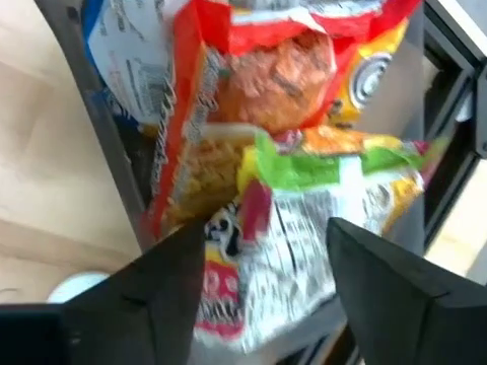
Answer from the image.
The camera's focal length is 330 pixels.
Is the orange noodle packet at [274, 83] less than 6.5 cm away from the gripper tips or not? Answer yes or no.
Yes

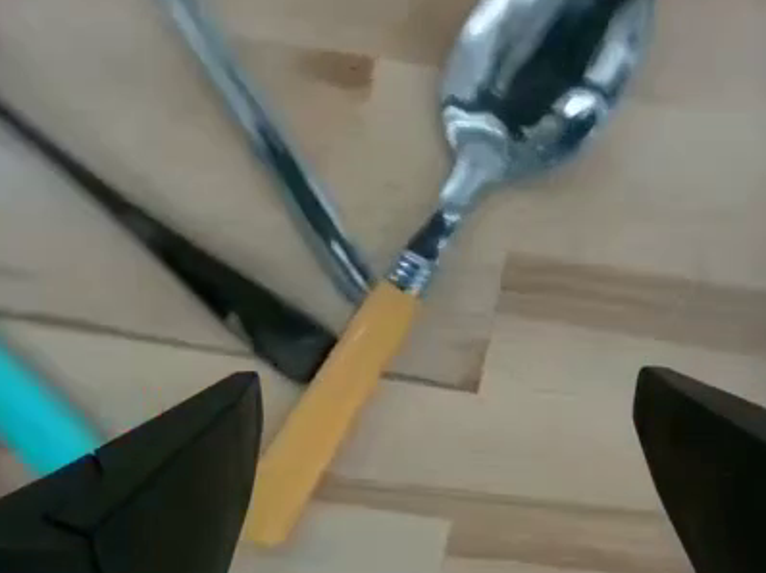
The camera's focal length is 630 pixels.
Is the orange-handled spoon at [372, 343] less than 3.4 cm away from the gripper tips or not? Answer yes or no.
No

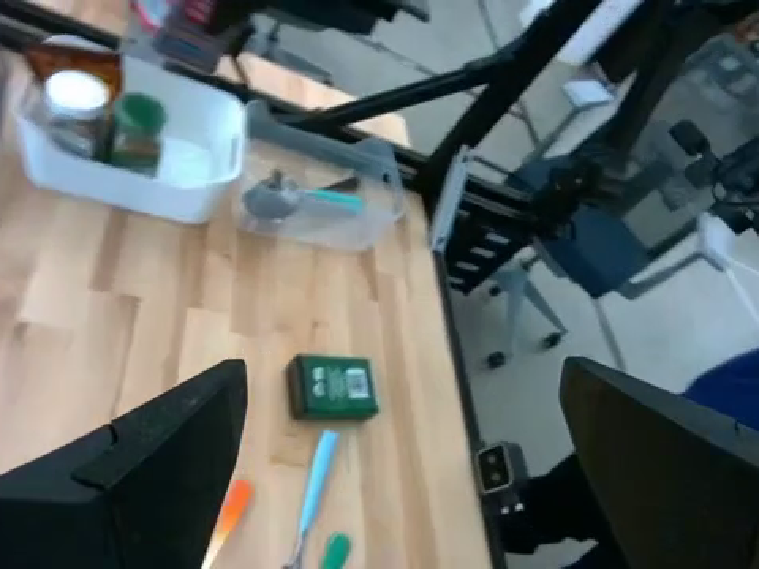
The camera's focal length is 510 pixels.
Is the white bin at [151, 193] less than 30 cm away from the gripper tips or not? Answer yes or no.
No

